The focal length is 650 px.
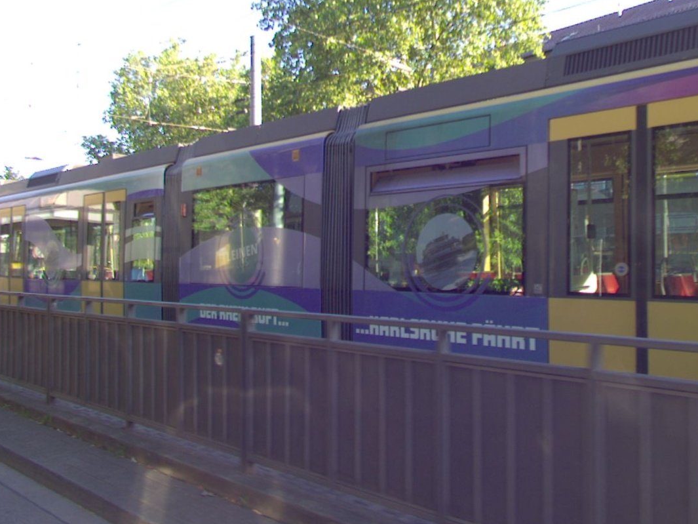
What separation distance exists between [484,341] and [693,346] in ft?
5.61

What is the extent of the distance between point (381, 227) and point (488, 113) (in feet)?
5.09

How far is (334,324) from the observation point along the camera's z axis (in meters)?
7.08

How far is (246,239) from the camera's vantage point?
8175 mm

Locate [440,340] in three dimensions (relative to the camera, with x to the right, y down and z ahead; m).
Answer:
(0.85, 0.71, 6.07)

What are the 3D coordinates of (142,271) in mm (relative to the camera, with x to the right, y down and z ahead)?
(-3084, 126, 9914)

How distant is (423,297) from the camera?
20.5ft

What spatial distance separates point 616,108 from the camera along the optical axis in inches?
194

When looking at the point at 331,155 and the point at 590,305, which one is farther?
the point at 331,155

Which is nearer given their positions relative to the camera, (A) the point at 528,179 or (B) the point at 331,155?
(A) the point at 528,179

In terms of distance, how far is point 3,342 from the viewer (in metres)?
6.58

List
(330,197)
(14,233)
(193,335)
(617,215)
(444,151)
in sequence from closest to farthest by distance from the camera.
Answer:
(617,215)
(444,151)
(330,197)
(193,335)
(14,233)

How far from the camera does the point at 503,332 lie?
5623 millimetres

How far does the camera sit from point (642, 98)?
15.7 ft

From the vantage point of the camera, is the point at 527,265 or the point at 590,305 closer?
the point at 590,305

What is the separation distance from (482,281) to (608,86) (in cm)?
184

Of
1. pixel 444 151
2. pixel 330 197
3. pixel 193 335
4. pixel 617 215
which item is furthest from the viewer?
pixel 193 335

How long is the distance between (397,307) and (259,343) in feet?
7.43

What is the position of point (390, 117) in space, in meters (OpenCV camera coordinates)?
(0.44, -1.44, 6.68)

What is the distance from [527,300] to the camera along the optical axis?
17.9ft

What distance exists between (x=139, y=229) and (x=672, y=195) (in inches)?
305

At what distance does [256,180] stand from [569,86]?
4113 millimetres

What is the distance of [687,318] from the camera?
179 inches
